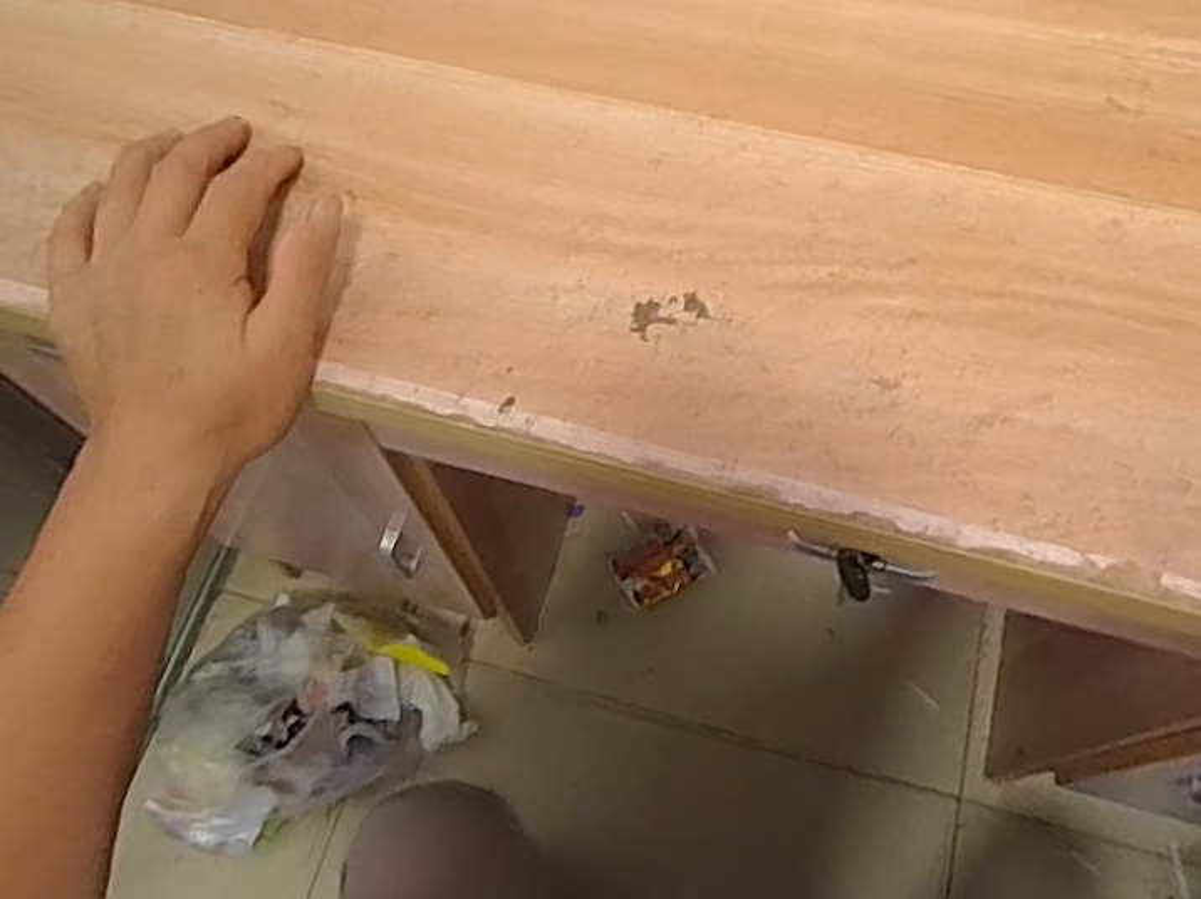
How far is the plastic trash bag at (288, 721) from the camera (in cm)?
91.7
